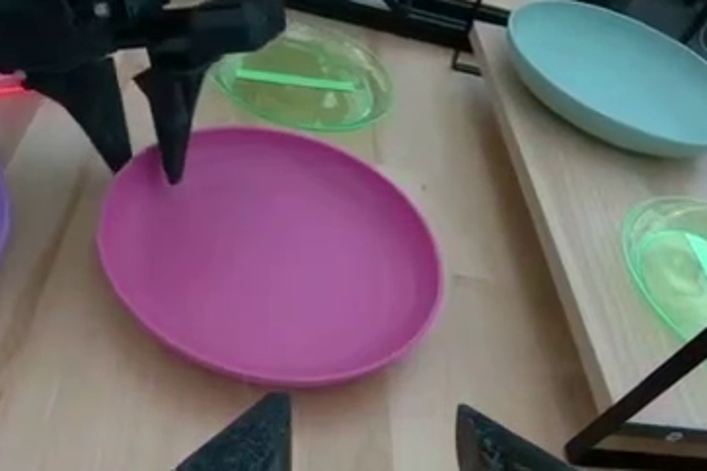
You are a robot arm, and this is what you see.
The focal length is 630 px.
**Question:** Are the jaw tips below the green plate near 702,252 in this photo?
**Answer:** Yes.

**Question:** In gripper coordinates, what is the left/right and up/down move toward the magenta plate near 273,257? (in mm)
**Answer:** Left by 29 mm / down by 46 mm.

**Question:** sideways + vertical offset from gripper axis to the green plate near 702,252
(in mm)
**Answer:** Right by 241 mm / down by 50 mm.

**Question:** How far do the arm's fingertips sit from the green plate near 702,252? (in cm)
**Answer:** Approx. 38.0 cm.

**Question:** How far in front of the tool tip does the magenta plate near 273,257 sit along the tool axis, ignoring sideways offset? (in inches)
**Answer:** Approx. 10.2 in.

